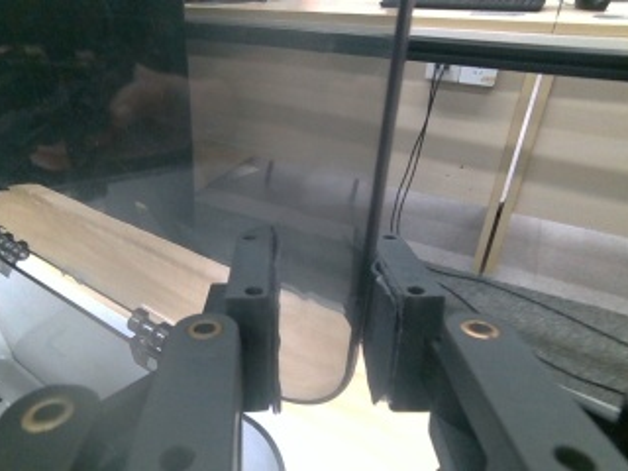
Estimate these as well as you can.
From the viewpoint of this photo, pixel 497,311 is 1.29 m away.
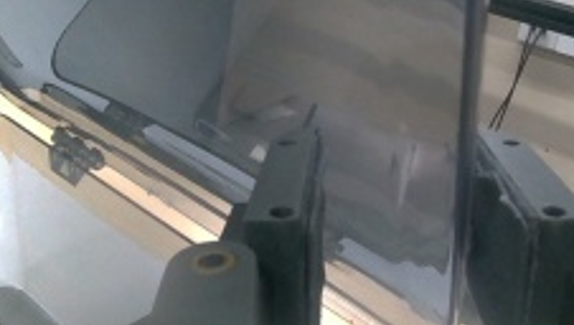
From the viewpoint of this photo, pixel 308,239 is 0.08 m away.
